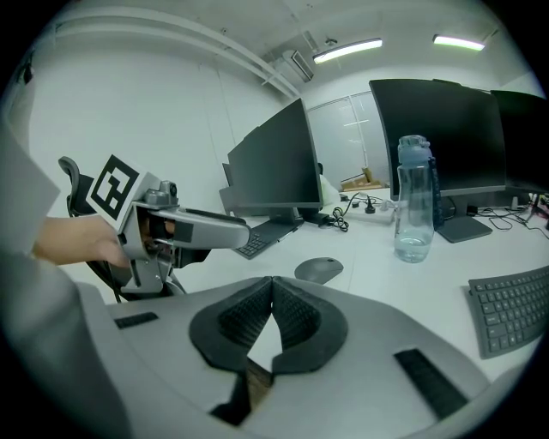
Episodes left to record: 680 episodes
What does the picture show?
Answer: A gripper's-eye view of a white office desk with monitors, keyboards, a mouse and a clear bluish water bottle, with a hand holding another gripper device on the left.
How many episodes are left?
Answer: 680 episodes
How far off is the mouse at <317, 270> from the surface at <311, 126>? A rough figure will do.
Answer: 3.07 m
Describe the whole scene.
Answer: A fisheye camera looks over the dark jaws of a gripper at a white desk in a bright office. Monitors, keyboards, a dark mouse, a see-through bottle and some cables are on the desk. On the left, a hand holds a similar device with a black and white square marker, and lights glow on the ceiling.
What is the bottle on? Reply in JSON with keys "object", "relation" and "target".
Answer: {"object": "bottle", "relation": "on", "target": "desk"}
